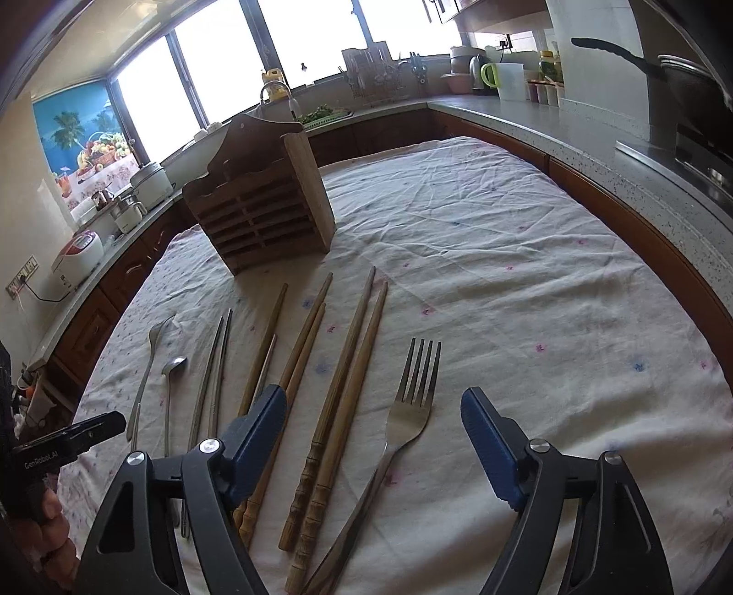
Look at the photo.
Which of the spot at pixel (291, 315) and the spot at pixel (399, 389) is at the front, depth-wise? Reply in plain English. The spot at pixel (399, 389) is the nearer one.
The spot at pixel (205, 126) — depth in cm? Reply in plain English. It's about 147.9 centimetres away.
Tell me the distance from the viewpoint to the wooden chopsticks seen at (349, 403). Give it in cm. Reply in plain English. The wooden chopsticks seen at (349, 403) sits about 16.6 centimetres away.
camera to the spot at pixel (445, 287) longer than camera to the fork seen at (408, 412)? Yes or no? Yes.
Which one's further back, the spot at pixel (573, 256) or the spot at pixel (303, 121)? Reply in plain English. the spot at pixel (303, 121)
